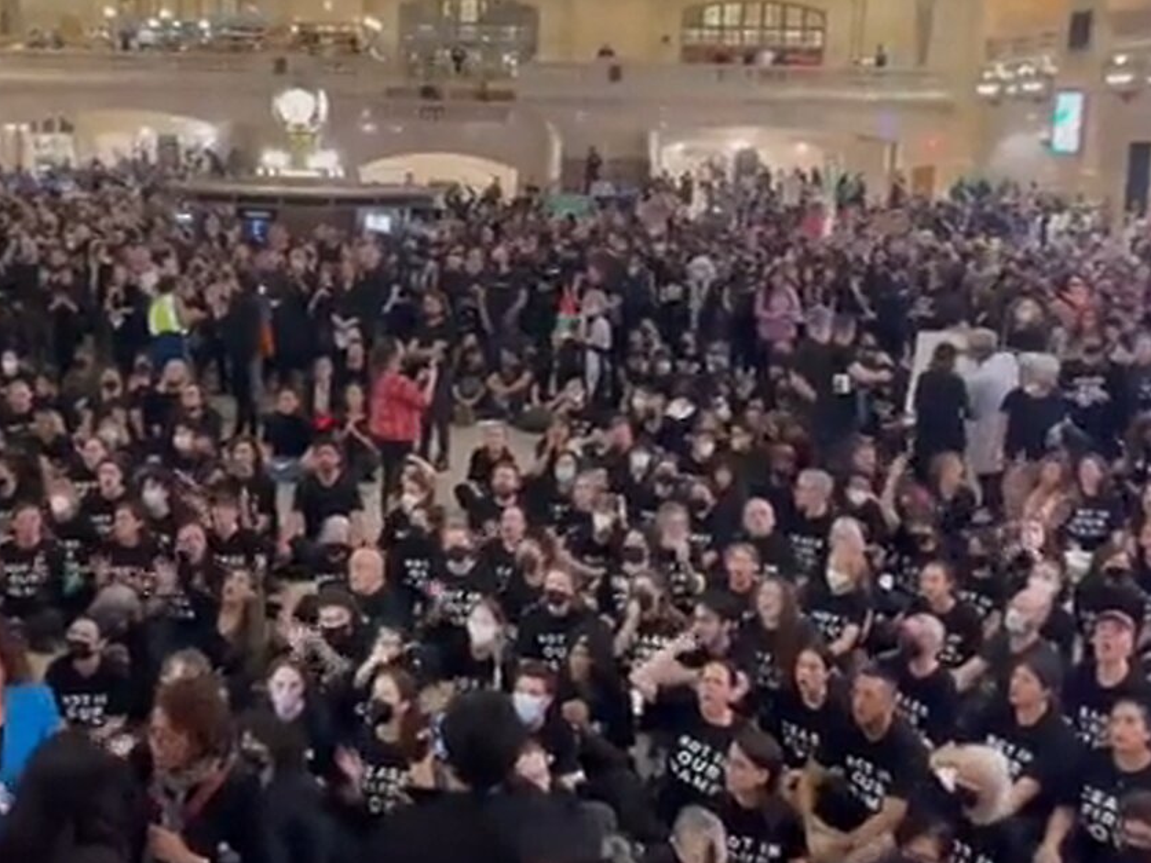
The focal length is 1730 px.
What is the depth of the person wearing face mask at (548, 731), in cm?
525.0
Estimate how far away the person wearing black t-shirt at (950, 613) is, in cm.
621.5
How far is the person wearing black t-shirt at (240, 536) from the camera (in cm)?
720.7
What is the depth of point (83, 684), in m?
5.418
